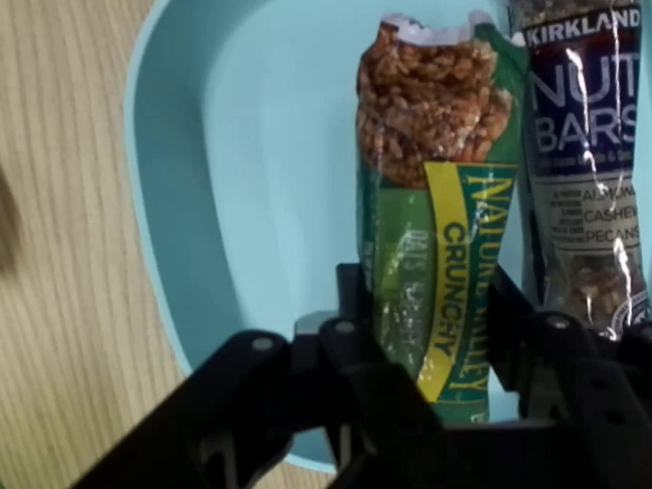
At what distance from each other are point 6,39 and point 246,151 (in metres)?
0.10

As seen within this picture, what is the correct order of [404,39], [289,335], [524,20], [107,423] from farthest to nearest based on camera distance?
[107,423], [289,335], [524,20], [404,39]

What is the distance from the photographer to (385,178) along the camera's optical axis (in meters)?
0.14

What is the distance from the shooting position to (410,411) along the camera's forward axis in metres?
0.09

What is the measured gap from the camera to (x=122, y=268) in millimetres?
229

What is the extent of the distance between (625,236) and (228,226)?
0.14 metres

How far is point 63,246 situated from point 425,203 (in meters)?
0.16

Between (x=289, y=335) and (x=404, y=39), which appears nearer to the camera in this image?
(x=404, y=39)

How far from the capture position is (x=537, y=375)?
11.6 cm

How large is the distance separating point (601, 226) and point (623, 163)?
19mm

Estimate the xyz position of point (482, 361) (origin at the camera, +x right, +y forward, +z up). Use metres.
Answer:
(0.041, 0.149, -0.031)

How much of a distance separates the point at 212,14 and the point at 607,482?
6.78 inches

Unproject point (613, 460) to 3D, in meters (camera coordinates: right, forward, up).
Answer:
(0.039, 0.078, -0.029)

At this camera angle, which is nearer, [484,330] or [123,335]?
[484,330]

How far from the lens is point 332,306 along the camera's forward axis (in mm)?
219

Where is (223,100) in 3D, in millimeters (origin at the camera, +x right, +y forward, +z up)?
(-37, 204, 53)

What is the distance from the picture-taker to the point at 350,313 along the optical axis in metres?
0.14

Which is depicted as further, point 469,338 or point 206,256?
point 206,256

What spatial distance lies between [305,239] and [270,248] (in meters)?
0.01

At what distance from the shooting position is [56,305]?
0.24 metres

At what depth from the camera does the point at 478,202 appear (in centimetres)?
13.7

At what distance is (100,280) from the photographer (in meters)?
0.23

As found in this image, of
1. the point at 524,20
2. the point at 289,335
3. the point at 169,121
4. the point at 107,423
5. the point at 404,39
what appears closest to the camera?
the point at 404,39
